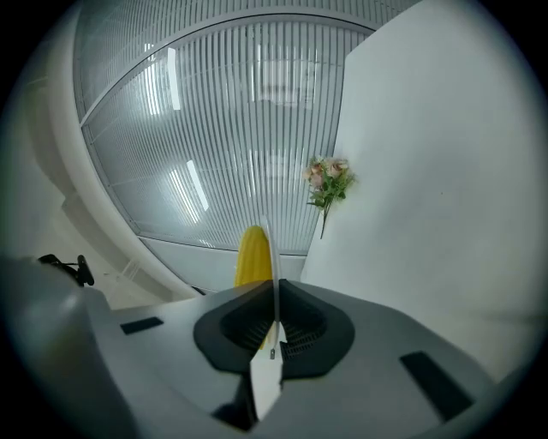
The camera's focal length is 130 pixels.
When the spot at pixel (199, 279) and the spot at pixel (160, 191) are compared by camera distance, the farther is the spot at pixel (199, 279).
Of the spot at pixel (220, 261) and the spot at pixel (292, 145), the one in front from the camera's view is the spot at pixel (292, 145).
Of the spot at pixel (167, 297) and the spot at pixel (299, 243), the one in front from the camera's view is the spot at pixel (299, 243).
